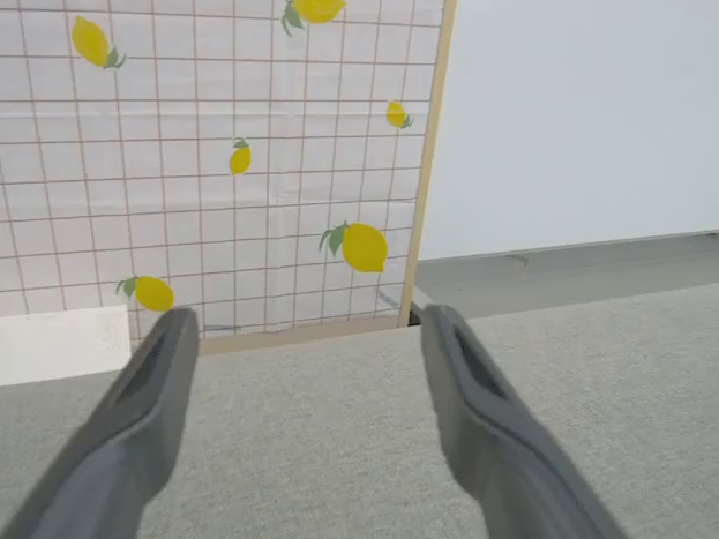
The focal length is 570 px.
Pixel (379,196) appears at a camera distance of 904 millimetres.
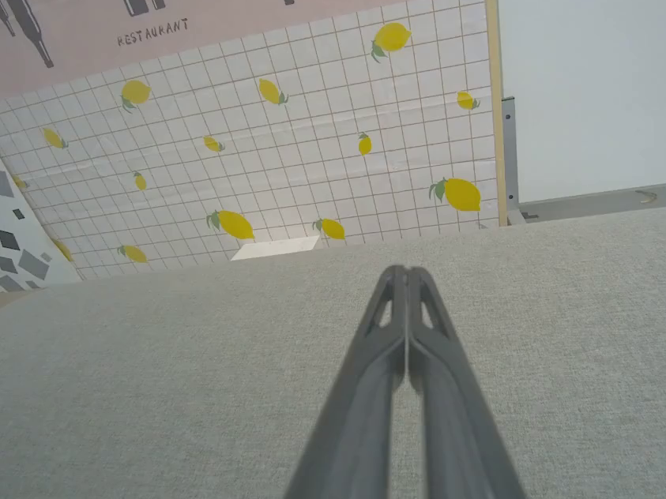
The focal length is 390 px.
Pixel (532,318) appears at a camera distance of 263 millimetres.
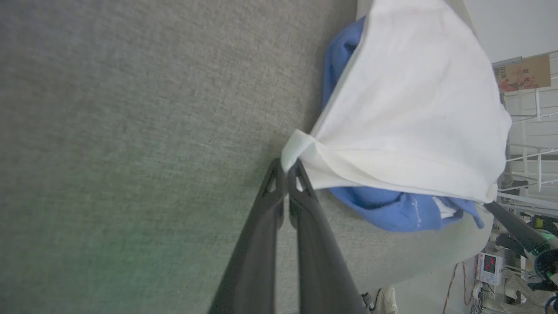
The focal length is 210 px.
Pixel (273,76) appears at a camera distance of 115 millimetres.
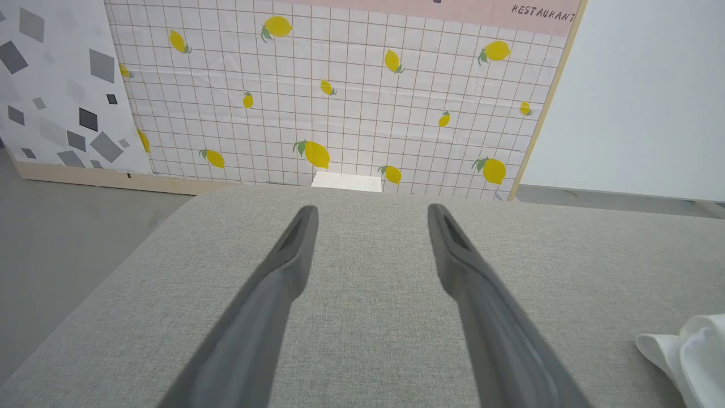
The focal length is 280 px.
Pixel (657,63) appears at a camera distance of 920 millimetres.
